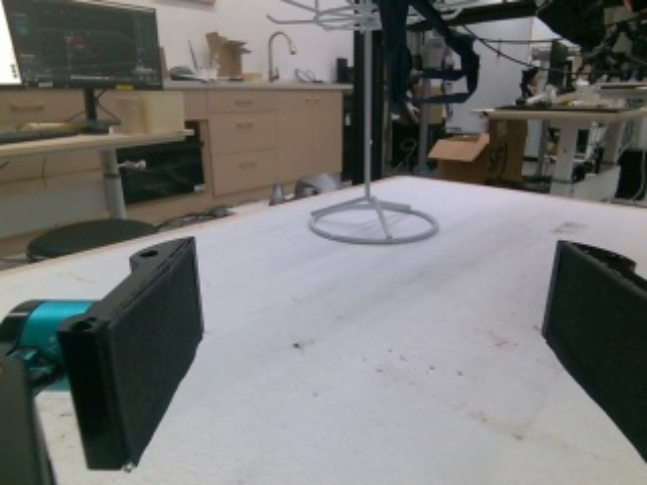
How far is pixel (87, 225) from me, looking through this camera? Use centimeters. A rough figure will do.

125

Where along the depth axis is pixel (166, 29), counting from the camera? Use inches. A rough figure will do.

107

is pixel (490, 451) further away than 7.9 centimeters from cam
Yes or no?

Yes.

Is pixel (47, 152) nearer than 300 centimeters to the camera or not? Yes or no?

Yes.

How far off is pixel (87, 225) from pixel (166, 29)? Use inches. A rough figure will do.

77

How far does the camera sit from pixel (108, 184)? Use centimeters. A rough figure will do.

187

